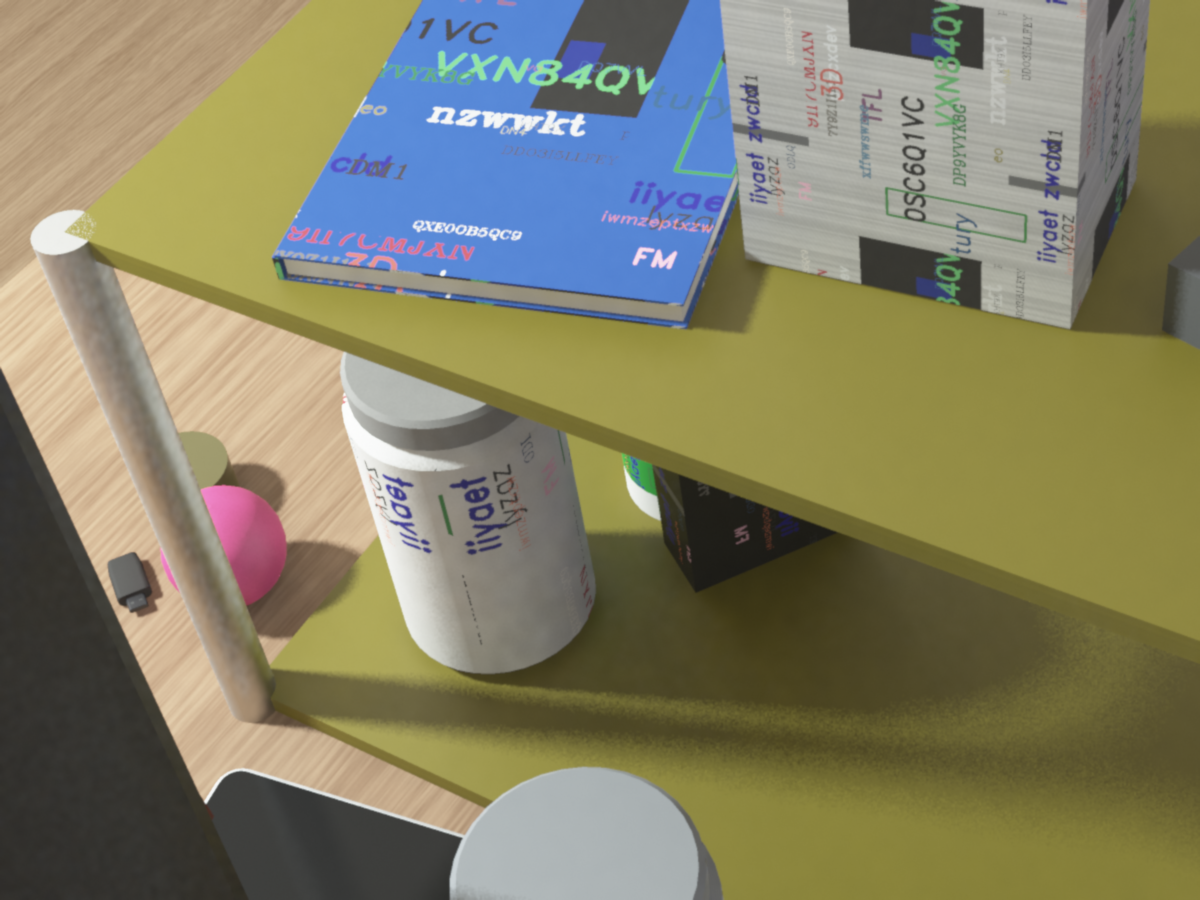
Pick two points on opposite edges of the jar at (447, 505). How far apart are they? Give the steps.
Actual size ~ 7.4 cm
Edge pixels: (377, 527), (572, 467)
Size in pixels = sqrt((572 - 377)**2 + (527 - 467)**2) = 204 px
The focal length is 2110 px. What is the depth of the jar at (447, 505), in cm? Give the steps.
Distance = focal length * actual size / size in pixels = 2110 * 7.4 / 204 = 76.5 cm
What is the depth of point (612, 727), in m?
0.796
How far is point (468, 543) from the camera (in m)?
0.757
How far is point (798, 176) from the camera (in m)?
0.576
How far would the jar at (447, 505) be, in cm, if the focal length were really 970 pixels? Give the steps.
Distance = focal length * actual size / size in pixels = 970 * 7.4 / 204 = 35.2 cm
